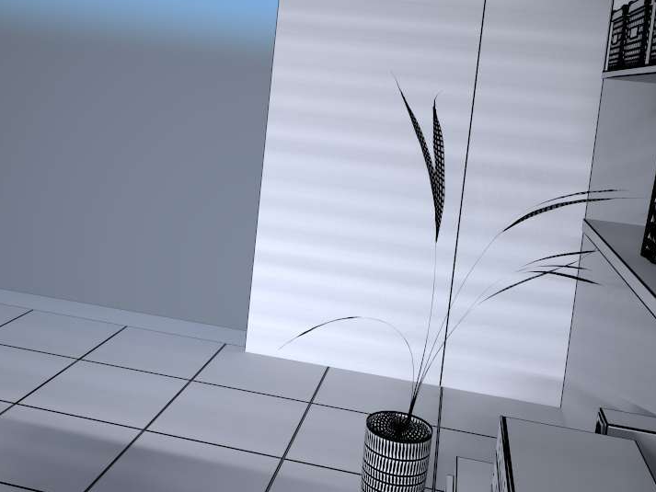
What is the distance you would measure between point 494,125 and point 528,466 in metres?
2.49

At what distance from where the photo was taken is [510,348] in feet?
14.2

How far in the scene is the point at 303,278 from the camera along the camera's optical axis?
4448 mm

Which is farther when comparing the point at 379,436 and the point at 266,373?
the point at 266,373

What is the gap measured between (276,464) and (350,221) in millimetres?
1438

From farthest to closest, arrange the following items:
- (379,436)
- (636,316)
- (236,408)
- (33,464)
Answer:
(236,408) → (33,464) → (636,316) → (379,436)

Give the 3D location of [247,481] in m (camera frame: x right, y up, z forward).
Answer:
(-0.31, -0.88, 3.21)

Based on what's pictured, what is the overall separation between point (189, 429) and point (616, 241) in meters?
2.15

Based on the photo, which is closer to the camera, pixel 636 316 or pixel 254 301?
pixel 636 316

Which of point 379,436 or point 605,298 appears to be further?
point 605,298

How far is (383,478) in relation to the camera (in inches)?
107

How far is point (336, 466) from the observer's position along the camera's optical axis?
3414 millimetres

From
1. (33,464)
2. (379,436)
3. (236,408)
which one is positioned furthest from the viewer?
(236,408)

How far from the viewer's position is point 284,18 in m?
4.20

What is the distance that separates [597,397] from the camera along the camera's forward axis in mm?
3430

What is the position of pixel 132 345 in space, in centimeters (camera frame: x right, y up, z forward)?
(-107, -54, 446)

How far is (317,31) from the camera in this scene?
13.7 ft

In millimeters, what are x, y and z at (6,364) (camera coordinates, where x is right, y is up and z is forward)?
(-1574, -580, 3994)

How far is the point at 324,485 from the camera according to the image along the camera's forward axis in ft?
10.7

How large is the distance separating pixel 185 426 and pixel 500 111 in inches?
84.4

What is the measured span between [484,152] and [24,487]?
2600mm

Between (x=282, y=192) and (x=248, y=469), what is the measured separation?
158cm

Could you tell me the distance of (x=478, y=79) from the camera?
410 centimetres
